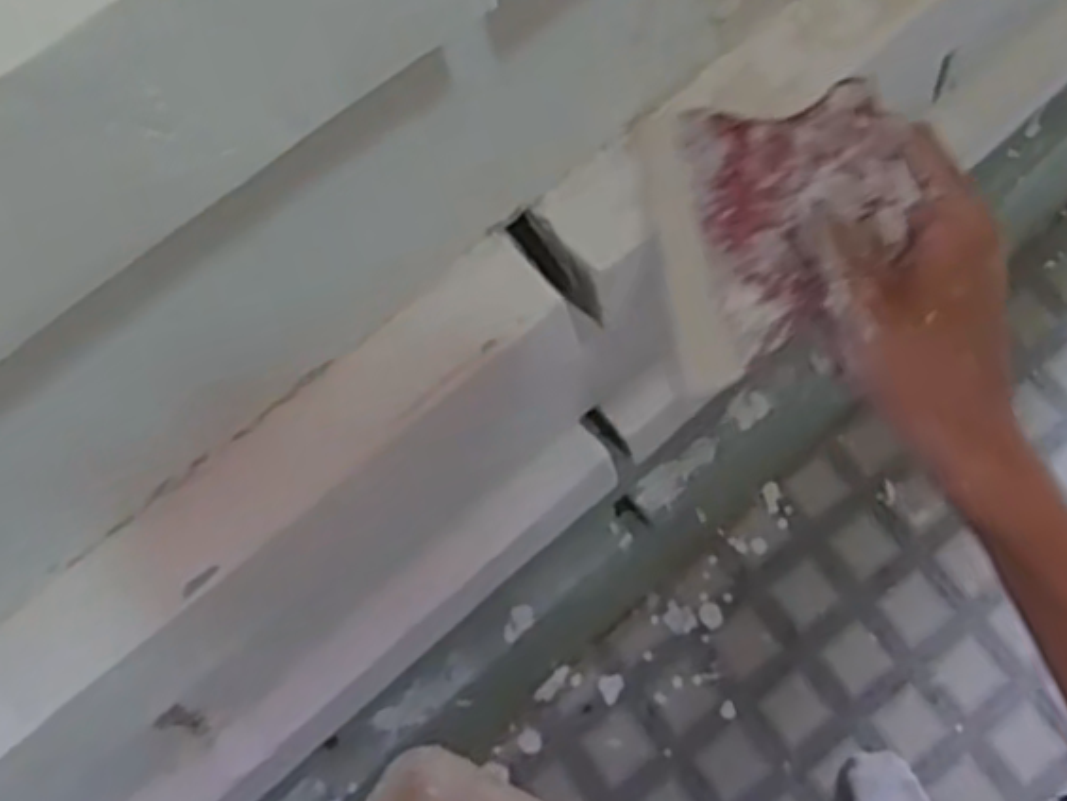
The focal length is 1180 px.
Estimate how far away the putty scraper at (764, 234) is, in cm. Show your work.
Edges: (680, 112), (728, 385)
Actual span: about 11.4 cm
Apparent span = sqrt((728 - 680)^2 + (385 - 112)^2) = 277 px
Distance = focal length * actual span / apparent span = 1180 * 11.4 / 277 = 48.6 cm
